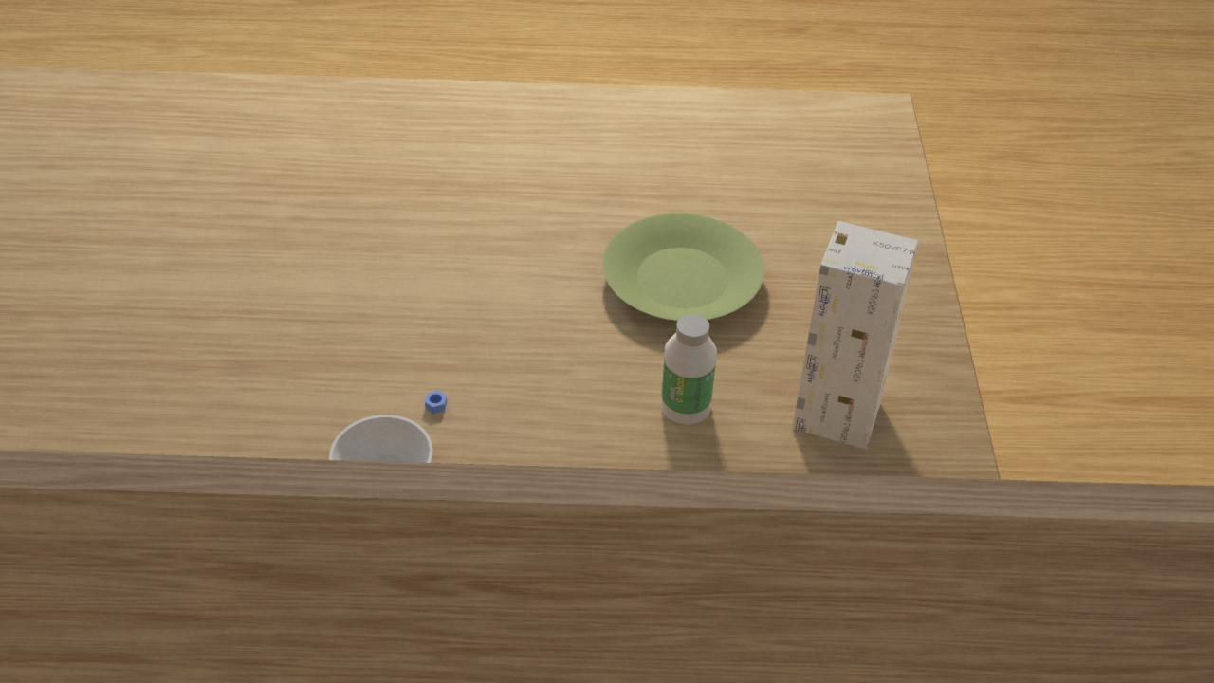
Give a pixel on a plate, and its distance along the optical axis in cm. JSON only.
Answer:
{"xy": [683, 266], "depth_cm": 150.9}

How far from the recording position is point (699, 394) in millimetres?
1326

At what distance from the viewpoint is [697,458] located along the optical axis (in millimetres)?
1323

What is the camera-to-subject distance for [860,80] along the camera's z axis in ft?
9.422

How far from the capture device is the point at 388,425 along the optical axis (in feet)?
4.294

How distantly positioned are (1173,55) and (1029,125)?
0.444 meters

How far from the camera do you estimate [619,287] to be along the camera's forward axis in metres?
1.462

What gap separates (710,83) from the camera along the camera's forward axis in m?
2.850

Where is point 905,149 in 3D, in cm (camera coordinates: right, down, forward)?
(35.5, -22.8, 167.3)

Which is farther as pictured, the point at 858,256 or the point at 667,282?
the point at 667,282

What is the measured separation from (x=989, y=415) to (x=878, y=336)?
105.7 cm

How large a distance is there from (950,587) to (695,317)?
0.693m

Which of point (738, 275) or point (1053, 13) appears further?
point (1053, 13)

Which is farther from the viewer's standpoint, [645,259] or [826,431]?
[645,259]

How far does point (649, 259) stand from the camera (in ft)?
4.973

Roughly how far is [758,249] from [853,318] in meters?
0.289

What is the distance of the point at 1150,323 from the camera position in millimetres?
2379

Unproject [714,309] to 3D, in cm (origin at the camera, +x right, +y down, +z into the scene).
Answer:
(11.1, -3.3, 144.9)

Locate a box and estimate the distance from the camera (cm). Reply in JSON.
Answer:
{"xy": [853, 332], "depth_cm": 124.2}
